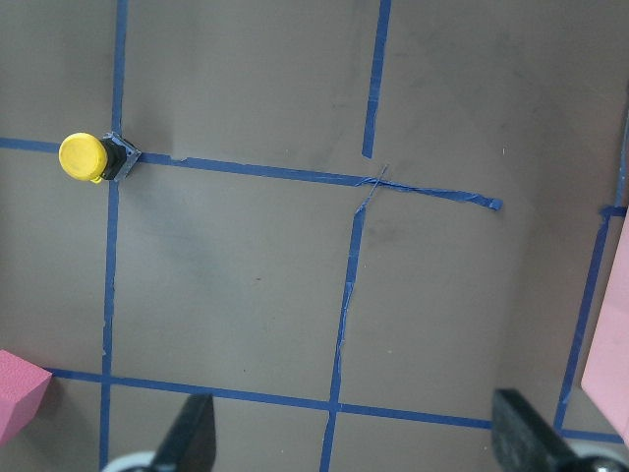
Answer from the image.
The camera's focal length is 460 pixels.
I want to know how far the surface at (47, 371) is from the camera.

48.1 cm

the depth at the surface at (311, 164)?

43.6 cm

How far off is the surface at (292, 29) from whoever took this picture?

41.6 cm

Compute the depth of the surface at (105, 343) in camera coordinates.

47.4 cm

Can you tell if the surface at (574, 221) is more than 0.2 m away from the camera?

yes

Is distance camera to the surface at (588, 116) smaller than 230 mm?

no

